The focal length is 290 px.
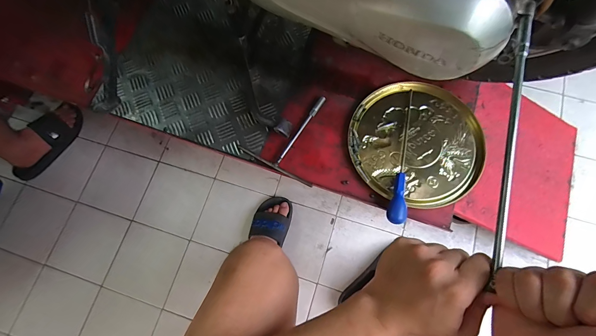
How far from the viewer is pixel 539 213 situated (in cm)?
83.8

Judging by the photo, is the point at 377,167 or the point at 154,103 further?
the point at 154,103

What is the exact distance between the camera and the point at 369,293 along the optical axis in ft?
0.961

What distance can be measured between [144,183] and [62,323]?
45.0 centimetres

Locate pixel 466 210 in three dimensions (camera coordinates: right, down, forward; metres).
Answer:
(0.425, 0.107, 0.734)

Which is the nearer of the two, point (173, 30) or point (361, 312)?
point (361, 312)

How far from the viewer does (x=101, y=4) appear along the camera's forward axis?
41.1 centimetres

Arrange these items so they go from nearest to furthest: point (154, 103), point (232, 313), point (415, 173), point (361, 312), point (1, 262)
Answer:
point (361, 312) → point (232, 313) → point (415, 173) → point (154, 103) → point (1, 262)

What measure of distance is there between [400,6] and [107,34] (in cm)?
42.6

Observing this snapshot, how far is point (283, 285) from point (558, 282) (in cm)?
25.1

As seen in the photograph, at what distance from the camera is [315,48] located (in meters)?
0.666

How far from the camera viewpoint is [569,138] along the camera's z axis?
0.907 m

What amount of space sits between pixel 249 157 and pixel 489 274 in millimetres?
457

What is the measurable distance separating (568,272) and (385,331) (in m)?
0.150

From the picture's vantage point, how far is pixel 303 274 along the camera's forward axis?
83.3 centimetres

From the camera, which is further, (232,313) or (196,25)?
(196,25)

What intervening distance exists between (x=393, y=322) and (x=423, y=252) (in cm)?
7.2

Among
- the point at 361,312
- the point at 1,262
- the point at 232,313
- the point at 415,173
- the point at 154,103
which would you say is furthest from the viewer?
the point at 1,262

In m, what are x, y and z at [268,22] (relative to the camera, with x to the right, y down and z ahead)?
(-0.070, -0.343, 0.686)

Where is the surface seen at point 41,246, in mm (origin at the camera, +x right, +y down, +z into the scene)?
(-792, 241, 896)

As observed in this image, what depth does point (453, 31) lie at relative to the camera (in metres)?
0.315

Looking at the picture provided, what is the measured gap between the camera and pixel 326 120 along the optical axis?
2.003 ft

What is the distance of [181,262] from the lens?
86.7 centimetres
